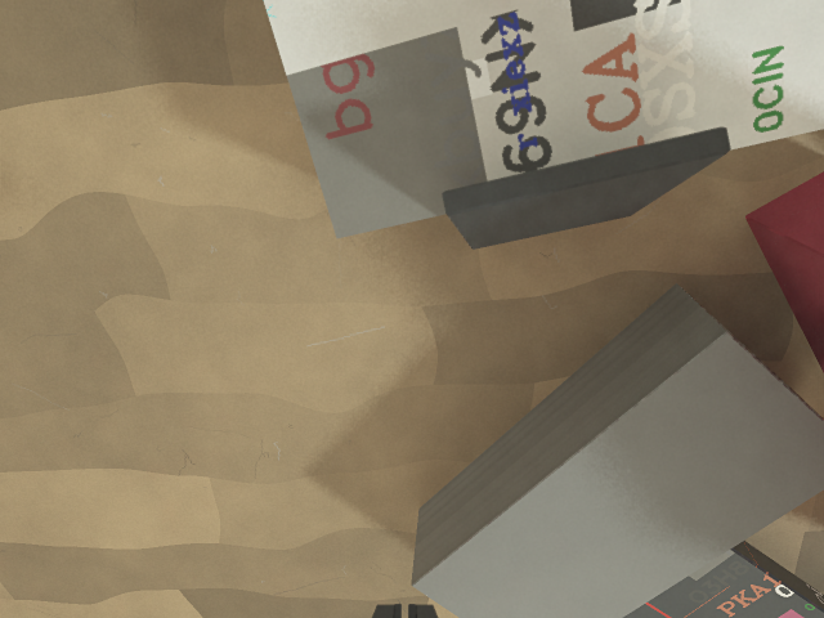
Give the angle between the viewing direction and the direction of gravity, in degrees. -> 24
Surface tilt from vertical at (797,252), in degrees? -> 0
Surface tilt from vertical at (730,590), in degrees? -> 90
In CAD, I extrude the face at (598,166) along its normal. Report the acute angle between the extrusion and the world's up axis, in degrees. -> 22
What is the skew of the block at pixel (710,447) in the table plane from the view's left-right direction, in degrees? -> 50
